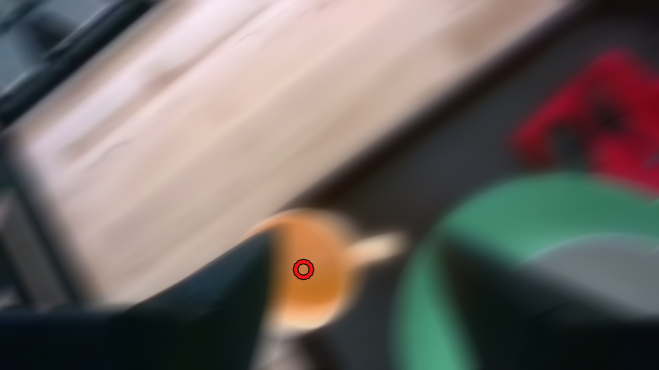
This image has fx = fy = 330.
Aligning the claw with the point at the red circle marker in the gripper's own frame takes thirty-two millimetres to the left and ninety-two millimetres down.
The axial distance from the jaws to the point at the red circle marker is one hundred twenty-four millimetres.
